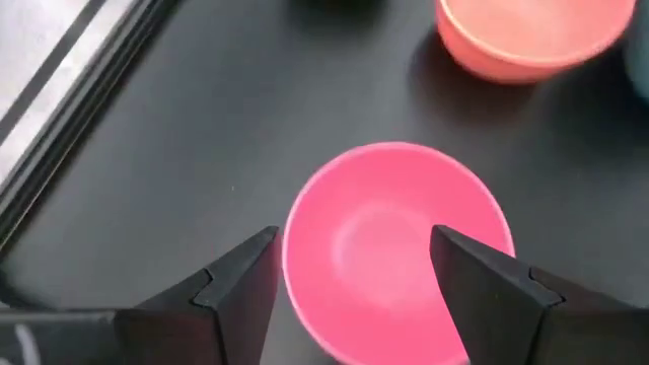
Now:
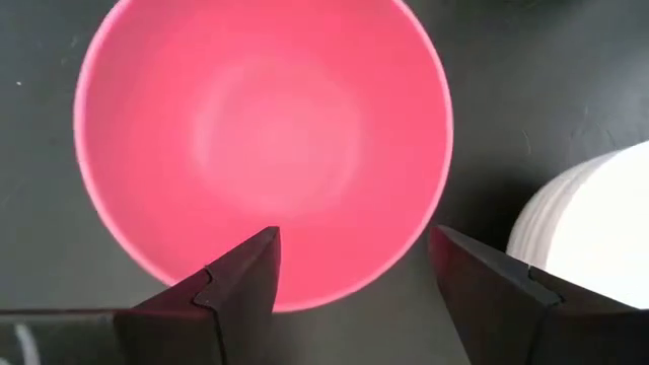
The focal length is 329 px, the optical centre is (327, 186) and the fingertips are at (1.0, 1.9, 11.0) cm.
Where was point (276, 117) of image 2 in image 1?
[387, 241]
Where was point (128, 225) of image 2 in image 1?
[302, 306]
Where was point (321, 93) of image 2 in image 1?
[420, 229]
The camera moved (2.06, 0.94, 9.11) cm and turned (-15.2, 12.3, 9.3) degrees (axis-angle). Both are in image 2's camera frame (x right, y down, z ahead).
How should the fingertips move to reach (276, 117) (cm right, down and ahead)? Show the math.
Match in image 1: (387, 241)
Lens distortion: small
Without the rotation = (387, 241) rotated by (15.2, -12.3, -9.3) degrees = (316, 148)
Parallax in x = 316 - 276 = 40 px
Pixels from centre = 316 - 327 = -11 px
Depth = (focal length × move right - pixels from centre × move ahead) / parallax = (329 × 2.06 - (-11) × 9.11) / 40 = (677.74 - (-100.21)) / 40 = 777.95 / 40 = 19.4 cm
Right of the camera = (x - centre x) × depth / focal length = (276 - 327) × 19.4 / 329 = -3.0 cm
Down from the camera = (y - centre y) × depth / focal length = (117 - 186) × 19.4 / 329 = -4.1 cm
From the fingertips = (right, down, depth) - fingertips = (-3.0, -4.1, 19.4) - (1.0, 1.9, 11.0) = (-4.0, -6.0, 8.4) cm
Between the fingers? no
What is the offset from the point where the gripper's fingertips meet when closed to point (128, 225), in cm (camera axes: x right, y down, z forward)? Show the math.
Match in image 1: (302, 306)
Lens distortion: small
Without the rotation = (302, 306) rotated by (15.2, -12.3, -9.3) degrees = (245, 224)
Parallax in x = 245 - 128 = 117 px
Pixels from centre = 245 - 327 = -82 px
Depth = (focal length × move right - pixels from centre × move ahead) / parallax = (329 × 2.06 - (-82) × 9.11) / 117 = (677.74 - (-747.02)) / 117 = 1424.76 / 117 = 12.2 cm
Right of the camera = (x - centre x) × depth / focal length = (128 - 327) × 12.2 / 329 = -7.4 cm
Down from the camera = (y - centre y) × depth / focal length = (225 - 186) × 12.2 / 329 = 1.4 cm
From the fingertips = (right, down, depth) - fingertips = (-7.4, 1.4, 12.2) - (1.0, 1.9, 11.0) = (-8.4, -0.5, 1.2) cm
Between the fingers? no
